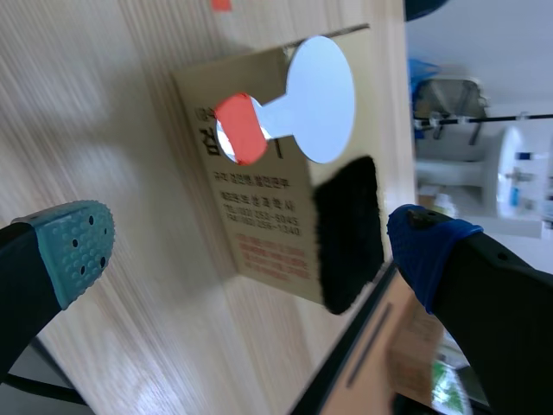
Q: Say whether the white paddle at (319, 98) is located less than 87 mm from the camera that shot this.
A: no
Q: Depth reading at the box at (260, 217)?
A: The camera is 244 mm from the box at (260, 217).
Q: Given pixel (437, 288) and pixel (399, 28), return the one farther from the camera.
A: The farther one is pixel (399, 28).
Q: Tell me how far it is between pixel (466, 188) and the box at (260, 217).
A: Around 2261 mm, point to point.
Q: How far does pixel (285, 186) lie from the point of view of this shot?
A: It's about 212 mm away.
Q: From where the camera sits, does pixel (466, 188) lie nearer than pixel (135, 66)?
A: no
